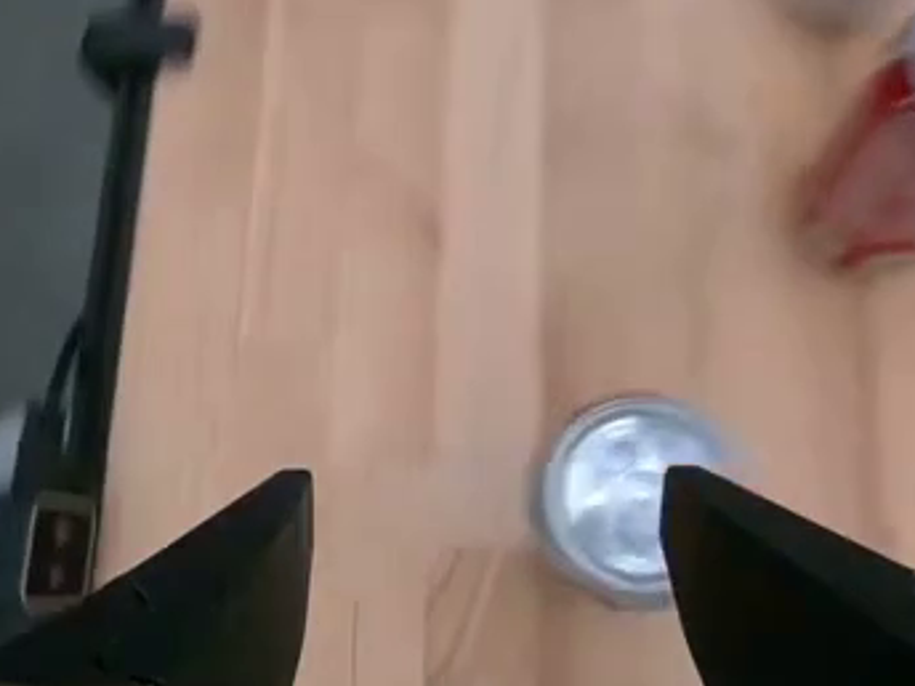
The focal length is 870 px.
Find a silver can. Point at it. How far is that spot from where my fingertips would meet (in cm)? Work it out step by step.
Where the fingertips would meet: pixel (500, 499), depth: about 10.9 cm
Silver can: pixel (634, 498), depth: about 24.3 cm
Forward = object depth - fingertip depth = 24.3 - 10.9 = 13.4 cm
Right of the fingertips: about 5.1 cm
Down from the fingertips: about 2.3 cm
Total distance = sqrt(forward^2 + right^2 + down^2) = sqrt(13.4^2 + 5.1^2 + 2.3^2) = 14.5 cm
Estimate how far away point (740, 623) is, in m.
0.085
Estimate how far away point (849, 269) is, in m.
0.357
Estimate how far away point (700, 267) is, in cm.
37.8
